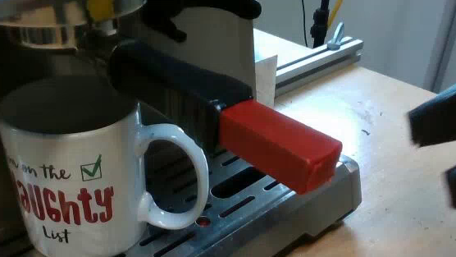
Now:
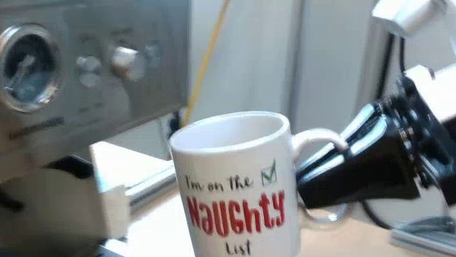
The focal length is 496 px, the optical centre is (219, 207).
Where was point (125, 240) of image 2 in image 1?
hidden
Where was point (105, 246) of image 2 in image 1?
hidden
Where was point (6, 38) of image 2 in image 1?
out of view
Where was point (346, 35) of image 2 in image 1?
out of view
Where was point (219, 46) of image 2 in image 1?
out of view
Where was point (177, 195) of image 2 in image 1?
[326, 85]
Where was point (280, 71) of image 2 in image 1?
out of view
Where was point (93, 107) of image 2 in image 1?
out of view
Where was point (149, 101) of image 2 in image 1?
out of view
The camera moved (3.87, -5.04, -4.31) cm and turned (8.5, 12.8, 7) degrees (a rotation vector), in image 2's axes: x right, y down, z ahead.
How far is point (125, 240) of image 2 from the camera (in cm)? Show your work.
Match in image 1: hidden, so can't triangulate
Depth by eye ≈ 63.6 cm
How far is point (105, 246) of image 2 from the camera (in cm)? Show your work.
Match in image 1: hidden, so can't triangulate
Depth by eye ≈ 52.2 cm
